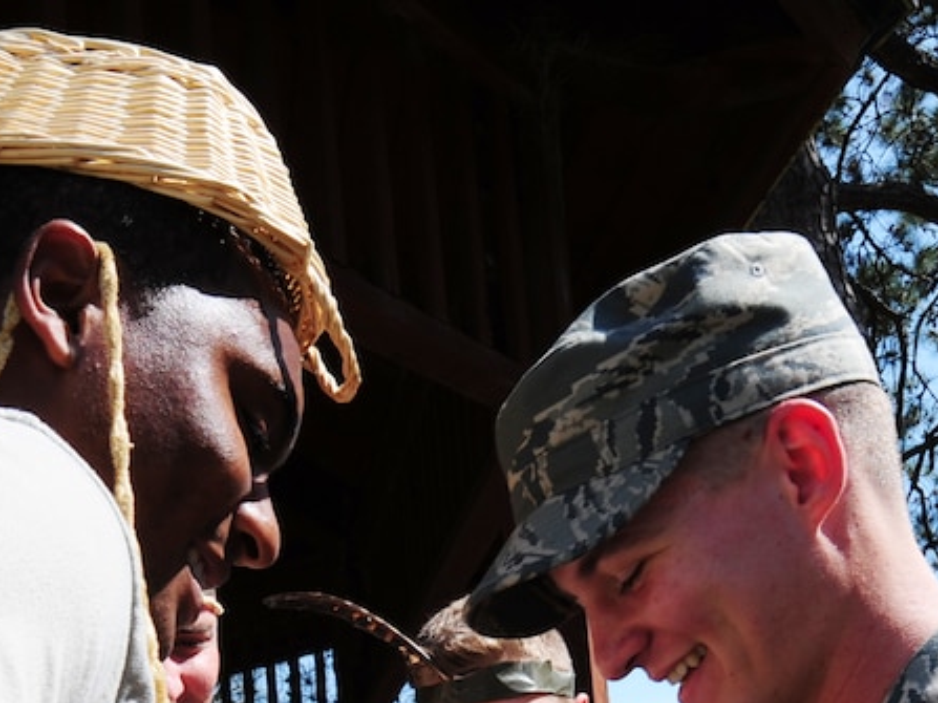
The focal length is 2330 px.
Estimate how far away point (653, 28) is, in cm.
237.8
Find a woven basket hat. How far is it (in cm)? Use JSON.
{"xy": [82, 139], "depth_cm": 98.6}
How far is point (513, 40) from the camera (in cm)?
239.4
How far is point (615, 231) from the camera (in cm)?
263.7
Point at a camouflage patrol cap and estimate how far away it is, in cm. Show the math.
Position in the image: (653, 397)
Edges: (469, 603), (813, 250)
Size in the image = √((813 − 469)² + (603 − 250)²) = 493 px
True size ≈ 27.3 cm
Distance = focal length × true size / size in the image = 2330 × 27.3 / 493 = 129.0 cm
